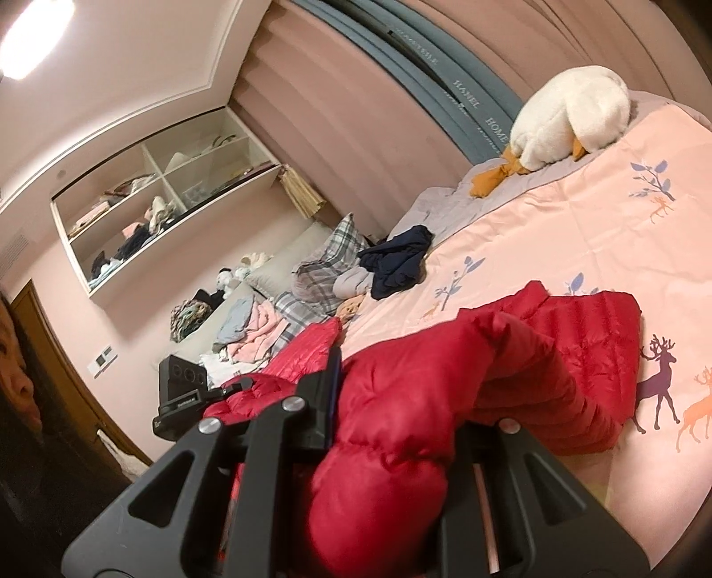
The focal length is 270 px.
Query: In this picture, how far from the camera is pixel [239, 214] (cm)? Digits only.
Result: 186
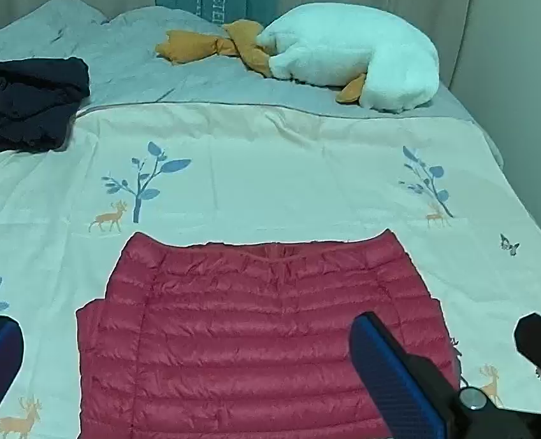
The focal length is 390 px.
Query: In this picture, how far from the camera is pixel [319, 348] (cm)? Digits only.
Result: 40
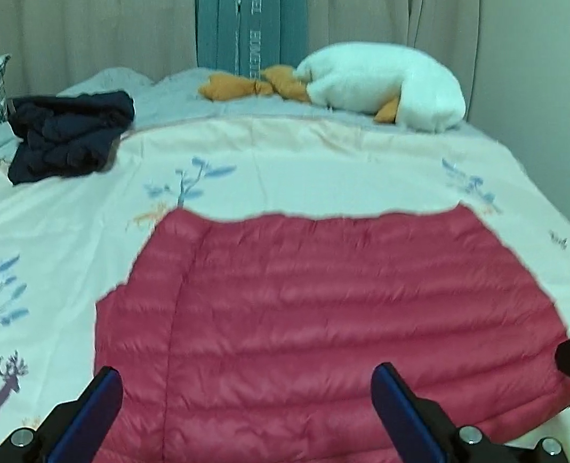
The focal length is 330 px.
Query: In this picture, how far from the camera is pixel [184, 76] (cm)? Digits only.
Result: 116
